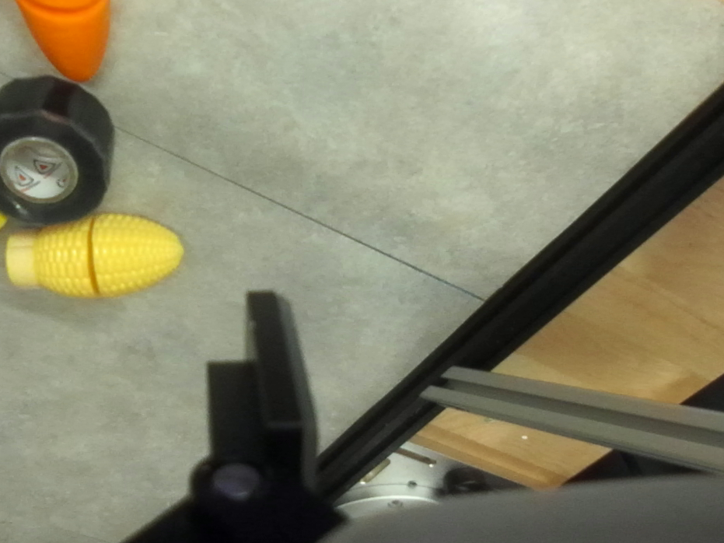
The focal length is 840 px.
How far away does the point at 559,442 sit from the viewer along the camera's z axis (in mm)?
499

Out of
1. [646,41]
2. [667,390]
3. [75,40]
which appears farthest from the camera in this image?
[667,390]

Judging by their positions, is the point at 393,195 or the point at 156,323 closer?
the point at 393,195

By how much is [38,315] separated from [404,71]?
21.8 centimetres

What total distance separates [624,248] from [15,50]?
0.27 m

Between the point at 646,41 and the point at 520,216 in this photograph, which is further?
the point at 520,216

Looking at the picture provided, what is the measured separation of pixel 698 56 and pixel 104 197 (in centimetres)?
24.0

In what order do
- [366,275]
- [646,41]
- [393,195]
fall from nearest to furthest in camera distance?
1. [646,41]
2. [393,195]
3. [366,275]

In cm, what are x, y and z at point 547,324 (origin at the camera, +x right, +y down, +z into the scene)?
(9.1, 2.7, 44.1)

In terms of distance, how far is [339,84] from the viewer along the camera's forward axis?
13.59 inches

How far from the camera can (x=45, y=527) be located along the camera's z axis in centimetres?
53.5

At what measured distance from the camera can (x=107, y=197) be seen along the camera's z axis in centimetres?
36.7

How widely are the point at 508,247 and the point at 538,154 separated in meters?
0.05

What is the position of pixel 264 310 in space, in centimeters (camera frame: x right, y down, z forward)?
(-1.6, 0.6, 13.5)

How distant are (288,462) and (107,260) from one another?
261 millimetres

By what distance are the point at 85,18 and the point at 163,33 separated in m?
0.04

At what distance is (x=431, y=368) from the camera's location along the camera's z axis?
17.89 inches

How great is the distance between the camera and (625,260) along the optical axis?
1.371ft

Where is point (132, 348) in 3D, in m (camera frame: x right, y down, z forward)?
(-0.122, 0.041, 0.432)

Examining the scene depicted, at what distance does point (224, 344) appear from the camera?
1.431 feet

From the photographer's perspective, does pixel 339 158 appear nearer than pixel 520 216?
Yes

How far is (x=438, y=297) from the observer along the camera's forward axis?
1.410 ft

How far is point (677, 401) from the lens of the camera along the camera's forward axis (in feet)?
1.61
